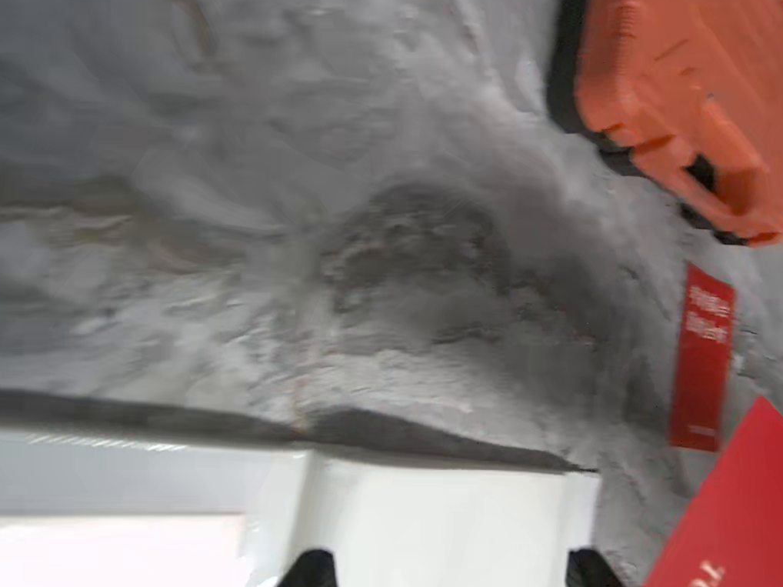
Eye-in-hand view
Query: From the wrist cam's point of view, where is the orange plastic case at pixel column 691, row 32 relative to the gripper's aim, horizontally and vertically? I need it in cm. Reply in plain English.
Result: In the plane normal to the approach direction, the tool must move to align with the orange plastic case by 14.2cm right and 7.8cm up.
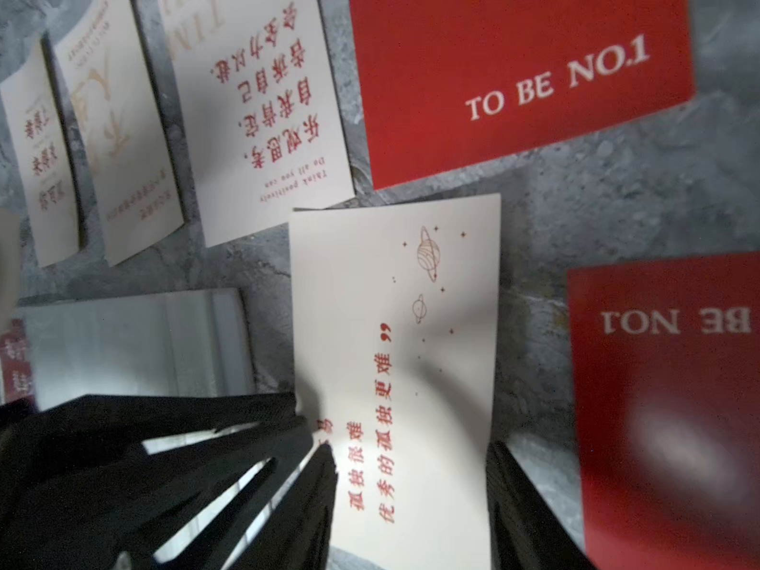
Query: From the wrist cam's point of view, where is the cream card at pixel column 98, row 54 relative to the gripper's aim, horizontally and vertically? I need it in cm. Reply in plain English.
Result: In the plane normal to the approach direction, the tool must move to align with the cream card at pixel column 98, row 54 by 19.9cm left and 11.7cm up.
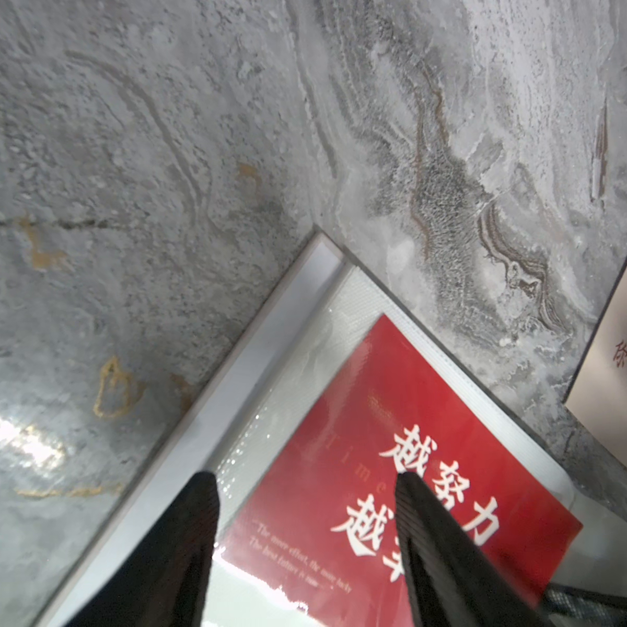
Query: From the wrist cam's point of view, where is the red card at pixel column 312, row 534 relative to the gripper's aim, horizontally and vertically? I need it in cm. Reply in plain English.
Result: In the plane normal to the approach direction, the tool must move to align with the red card at pixel column 312, row 534 by 0.1cm right and 3.6cm down.
